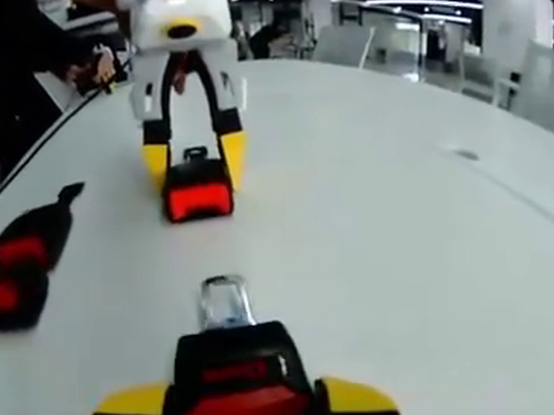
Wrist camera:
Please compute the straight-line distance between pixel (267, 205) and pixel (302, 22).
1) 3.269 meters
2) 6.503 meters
2
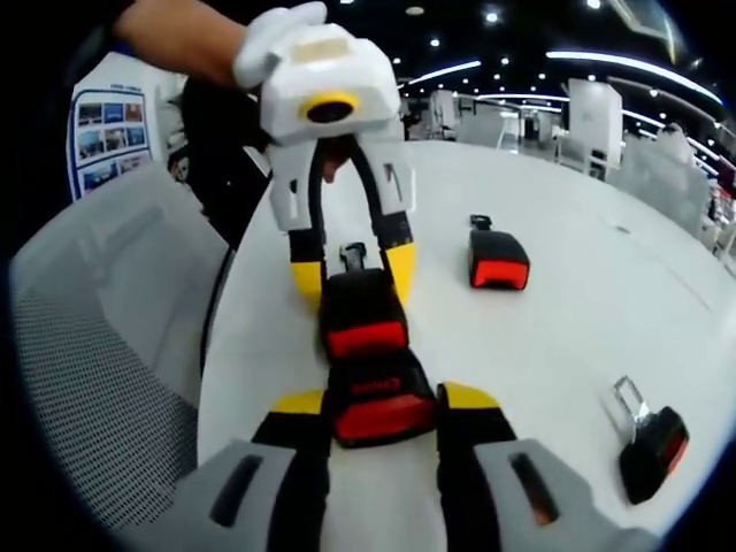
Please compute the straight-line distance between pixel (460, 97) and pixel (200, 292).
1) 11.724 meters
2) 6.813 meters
2
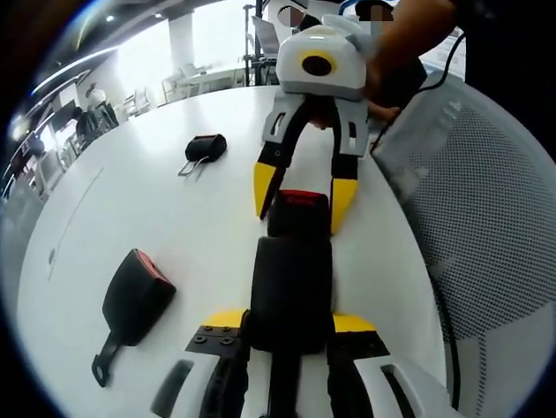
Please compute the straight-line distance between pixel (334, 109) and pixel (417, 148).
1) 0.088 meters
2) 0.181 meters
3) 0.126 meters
3
